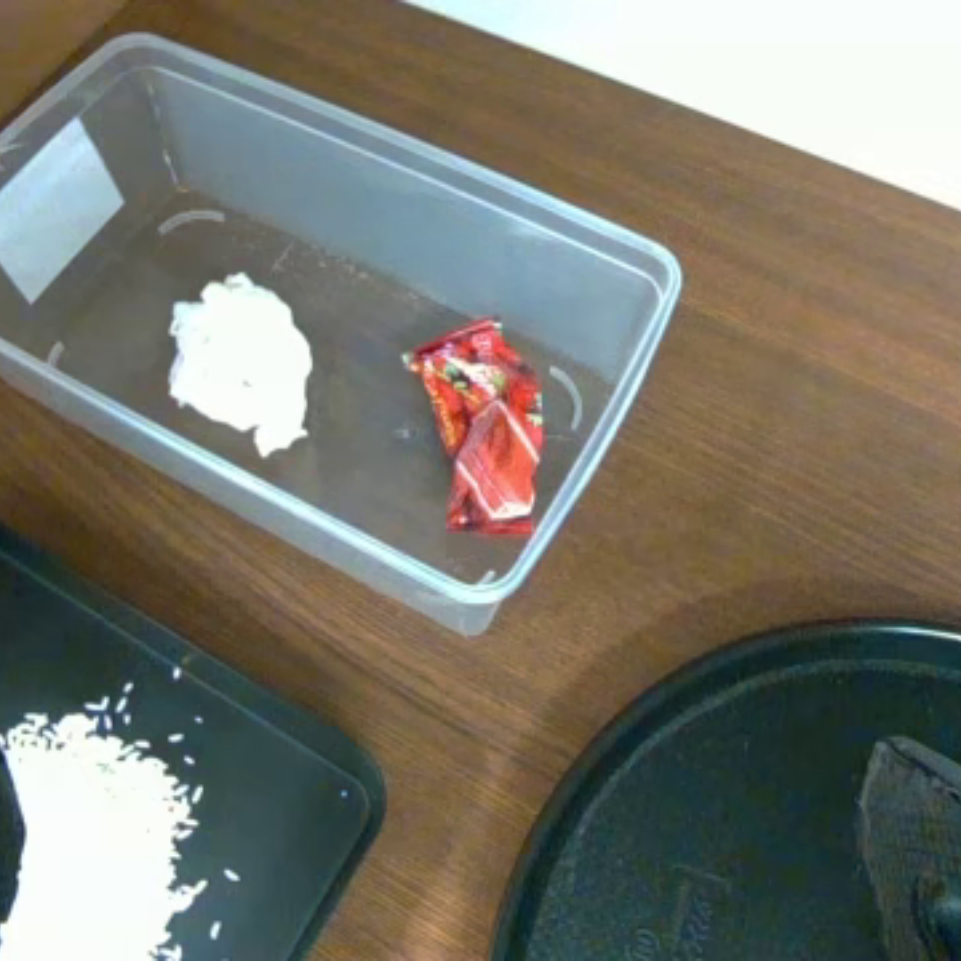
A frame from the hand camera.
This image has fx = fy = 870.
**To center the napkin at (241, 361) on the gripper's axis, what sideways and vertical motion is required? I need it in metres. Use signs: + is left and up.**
0.104, -0.064

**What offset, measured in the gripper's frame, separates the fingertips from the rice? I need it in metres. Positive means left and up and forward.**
0.154, -0.218, 0.196

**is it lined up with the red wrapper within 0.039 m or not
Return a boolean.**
false

